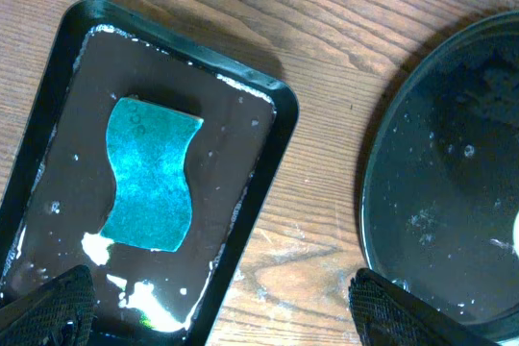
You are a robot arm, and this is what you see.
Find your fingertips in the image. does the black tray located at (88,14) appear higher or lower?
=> higher
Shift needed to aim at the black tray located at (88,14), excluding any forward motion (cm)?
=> 10.3 to the left and 7.7 up
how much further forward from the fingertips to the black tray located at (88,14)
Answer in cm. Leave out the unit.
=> 19.9
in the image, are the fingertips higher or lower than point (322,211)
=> lower
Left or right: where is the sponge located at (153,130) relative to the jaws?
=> left
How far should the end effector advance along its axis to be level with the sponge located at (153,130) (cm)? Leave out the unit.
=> 16.5
